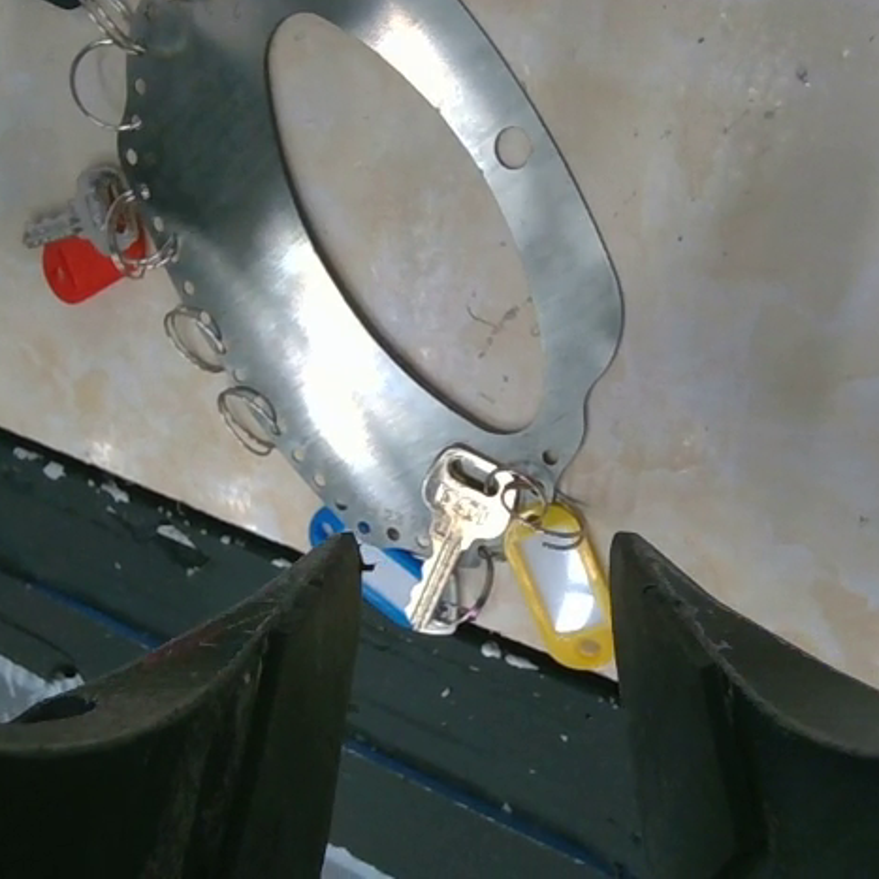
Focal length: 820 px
The distance from the gripper fingertips to the yellow tag is what? Answer: Right now, the yellow tag is 7.3cm from the gripper tips.
Does the TCP fall short of the silver key near (469, 516) after 2cm along its heading? Answer: Yep
Is the pointing axis of your fingers within 2.6cm of the silver key near (469, 516)? Answer: Nope
